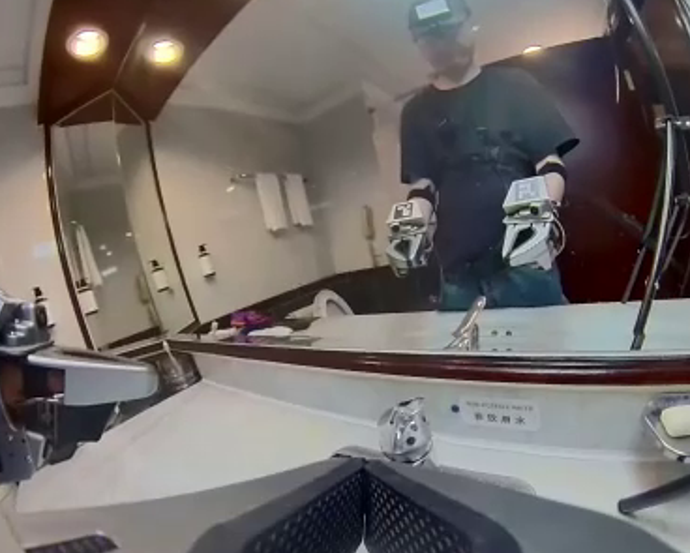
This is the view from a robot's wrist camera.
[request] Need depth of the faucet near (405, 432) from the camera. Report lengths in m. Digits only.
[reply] 0.245
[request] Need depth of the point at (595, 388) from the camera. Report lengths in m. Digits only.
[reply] 0.218
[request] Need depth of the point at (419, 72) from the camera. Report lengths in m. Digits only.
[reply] 1.749
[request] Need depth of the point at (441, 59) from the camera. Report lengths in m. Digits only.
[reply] 0.731
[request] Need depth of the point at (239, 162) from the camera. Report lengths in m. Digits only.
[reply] 1.694
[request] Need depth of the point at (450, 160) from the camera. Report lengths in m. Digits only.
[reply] 0.788
